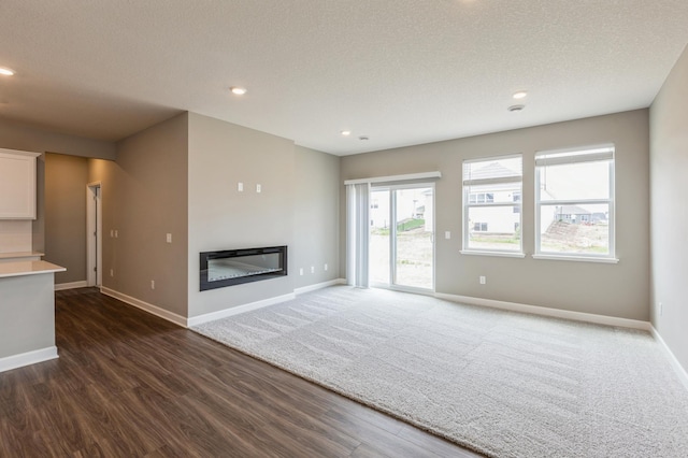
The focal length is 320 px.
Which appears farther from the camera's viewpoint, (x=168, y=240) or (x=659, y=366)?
(x=168, y=240)

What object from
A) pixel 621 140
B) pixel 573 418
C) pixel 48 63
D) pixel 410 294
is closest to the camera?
pixel 573 418

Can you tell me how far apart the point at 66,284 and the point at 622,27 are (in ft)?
28.4

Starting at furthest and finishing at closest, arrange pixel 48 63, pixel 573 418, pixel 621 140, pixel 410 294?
pixel 410 294
pixel 621 140
pixel 48 63
pixel 573 418

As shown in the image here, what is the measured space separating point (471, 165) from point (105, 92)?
5.00m

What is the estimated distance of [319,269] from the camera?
6312 millimetres

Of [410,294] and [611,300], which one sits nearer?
[611,300]

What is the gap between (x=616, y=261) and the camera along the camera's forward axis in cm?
405

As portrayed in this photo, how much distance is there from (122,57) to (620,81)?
15.1 ft

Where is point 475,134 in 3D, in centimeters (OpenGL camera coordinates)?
(209, 150, -505)

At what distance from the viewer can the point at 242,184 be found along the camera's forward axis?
462 cm

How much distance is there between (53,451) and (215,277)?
2.52m

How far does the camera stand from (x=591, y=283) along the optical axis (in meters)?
4.20

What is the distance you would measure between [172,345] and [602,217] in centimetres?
548

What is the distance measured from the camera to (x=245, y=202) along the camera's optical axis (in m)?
4.66

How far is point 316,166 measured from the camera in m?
6.24

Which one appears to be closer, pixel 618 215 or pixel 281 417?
pixel 281 417

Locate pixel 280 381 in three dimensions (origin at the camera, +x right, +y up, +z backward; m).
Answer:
(-0.54, -1.28, -2.67)

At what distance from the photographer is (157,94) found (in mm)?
3426

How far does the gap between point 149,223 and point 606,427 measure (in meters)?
5.34

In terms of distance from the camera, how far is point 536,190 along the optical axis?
181 inches

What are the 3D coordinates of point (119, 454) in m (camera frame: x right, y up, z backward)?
(-1.27, -1.28, -1.80)

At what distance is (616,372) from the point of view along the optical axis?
9.19 feet
